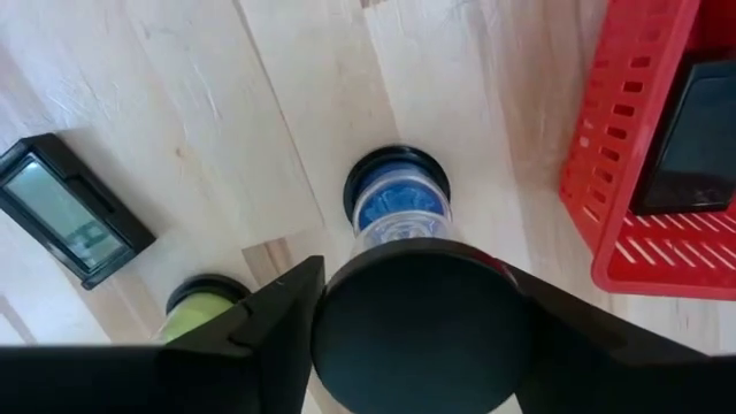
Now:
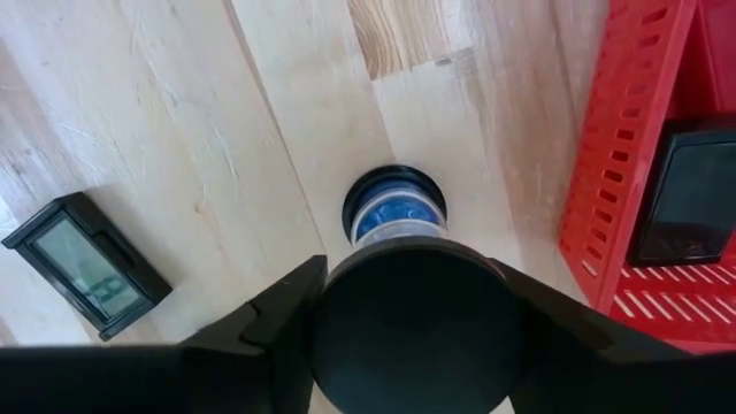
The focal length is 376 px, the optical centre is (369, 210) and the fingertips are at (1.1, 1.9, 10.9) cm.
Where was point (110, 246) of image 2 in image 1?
[86, 191]
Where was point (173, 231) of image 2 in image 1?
[153, 176]
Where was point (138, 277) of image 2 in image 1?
[118, 225]
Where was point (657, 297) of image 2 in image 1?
[660, 244]
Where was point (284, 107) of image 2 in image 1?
[268, 44]
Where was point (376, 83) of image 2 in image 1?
[368, 11]
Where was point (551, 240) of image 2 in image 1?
[552, 189]
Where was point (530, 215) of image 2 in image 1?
[531, 161]
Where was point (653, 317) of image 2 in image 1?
[655, 264]
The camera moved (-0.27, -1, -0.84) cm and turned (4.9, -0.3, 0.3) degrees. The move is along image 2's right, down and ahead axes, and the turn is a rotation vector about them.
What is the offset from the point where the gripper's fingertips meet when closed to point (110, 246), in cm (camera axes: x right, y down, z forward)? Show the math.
In image 1: (86, 191)
Lens distortion: small
Without the rotation = (86, 191) rotated by (-4.9, 0.3, -0.3) degrees = (89, 225)
Disparity in x = 89 − 110 = -21 px
Pixels from centre = 89 − 369 = -280 px
Depth = (focal length × move right − pixels from centre × move ahead) / disparity = (376 × (-0.27) − (-280) × (-0.84)) / (-21) = (-101.52 − 235.2) / (-21) = -336.72 / (-21) = 16.0 cm
Right of the camera = (x − centre x) × depth / focal length = (110 − 369) × 16.0 / 376 = -11.0 cm
Down from the camera = (y − centre y) × depth / focal length = (246 − 210) × 16.0 / 376 = 1.5 cm
From the fingertips = (right, down, depth) − fingertips = (-11.0, 1.5, 16.0) − (1.1, 1.9, 10.9) = (-12.1, -0.4, 5.1) cm
Between the fingers? no
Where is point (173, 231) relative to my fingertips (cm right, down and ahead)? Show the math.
In image 1: (153, 176)
Lens distortion: small
Without the rotation = (153, 176) rotated by (-4.9, 0.3, -0.3) degrees = (156, 209)
Disparity in y = 209 − 231 = -22 px
Pixels from centre = 209 − 210 = -1 px
Depth = (focal length × move down − pixels from centre × move ahead) / disparity = (376 × (-1) − (-1) × (-0.84)) / (-22) = (-376 − 0.84) / (-22) = -376.84 / (-22) = 17.1 cm
Right of the camera = (x − centre x) × depth / focal length = (173 − 369) × 17.1 / 376 = -8.9 cm
Down from the camera = (y − centre y) × depth / focal length = (231 − 210) × 17.1 / 376 = 1.0 cm
From the fingertips = (right, down, depth) − fingertips = (-8.9, 1.0, 17.1) − (1.1, 1.9, 10.9) = (-10.0, -0.9, 6.2) cm
Between the fingers? no
